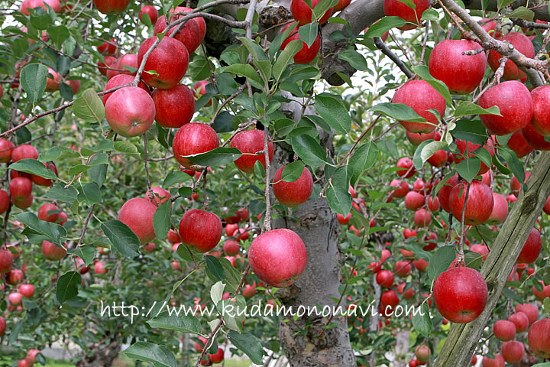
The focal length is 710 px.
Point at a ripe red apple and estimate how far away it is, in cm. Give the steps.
Pixel: (278, 257)
Edges: (254, 238), (300, 275)
Size in pixels = √((300 - 254)² + (275 - 238)²) = 59 px
Physical size ≈ 8.9 cm
Distance = focal length × physical size / size in pixels = 710 × 8.9 / 59 = 107.1 cm
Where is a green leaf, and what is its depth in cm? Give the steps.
Pixel: (215, 157)
Edges: (185, 157), (241, 154)
Size in pixels = √((241 - 185)² + (157 - 154)²) = 56 px
Physical size ≈ 8.7 cm
Distance = focal length × physical size / size in pixels = 710 × 8.7 / 56 = 110.3 cm
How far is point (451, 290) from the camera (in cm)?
122.1
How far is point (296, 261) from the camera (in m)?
1.086
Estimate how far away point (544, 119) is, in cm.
104.6
